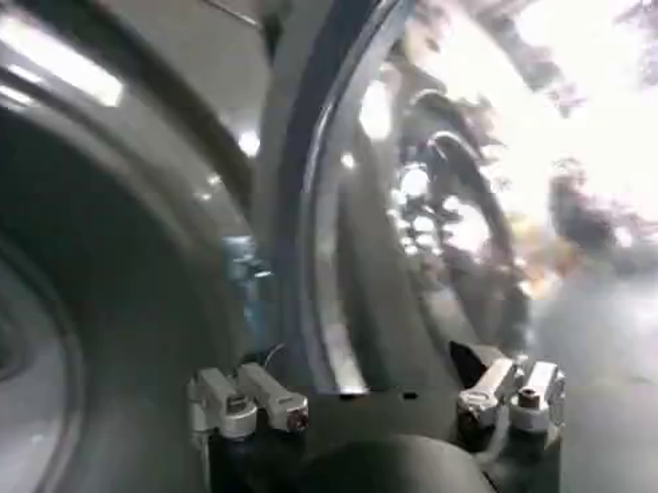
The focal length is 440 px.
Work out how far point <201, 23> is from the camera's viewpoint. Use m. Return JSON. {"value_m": 0.385}
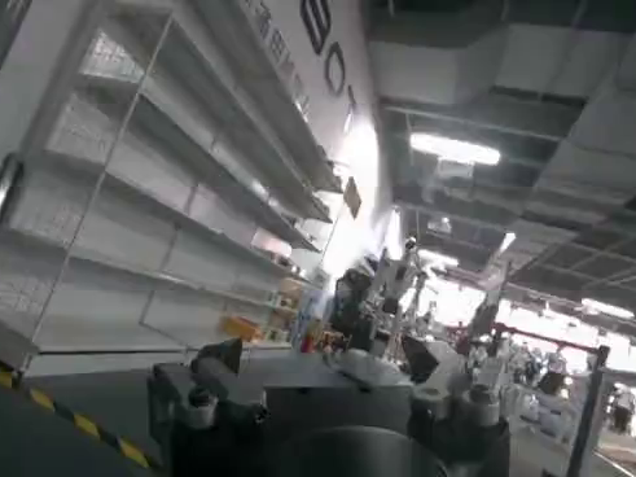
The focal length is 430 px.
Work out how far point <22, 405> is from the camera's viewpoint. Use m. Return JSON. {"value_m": 1.183}
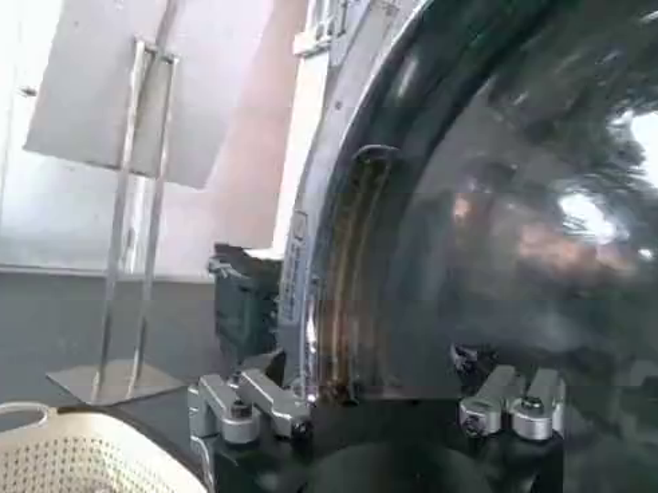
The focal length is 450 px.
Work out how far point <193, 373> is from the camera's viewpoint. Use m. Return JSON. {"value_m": 1.628}
